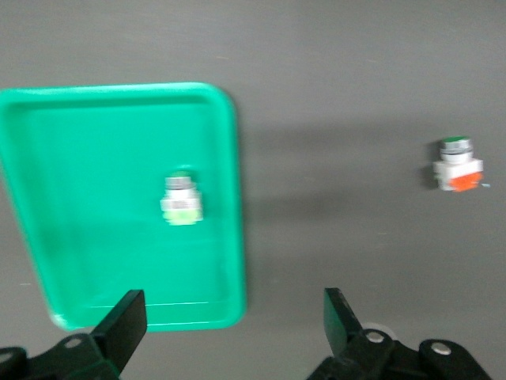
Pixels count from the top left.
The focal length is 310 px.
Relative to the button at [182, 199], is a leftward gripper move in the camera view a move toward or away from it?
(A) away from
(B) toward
(B)
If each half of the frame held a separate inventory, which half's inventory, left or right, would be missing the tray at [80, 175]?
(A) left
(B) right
(B)
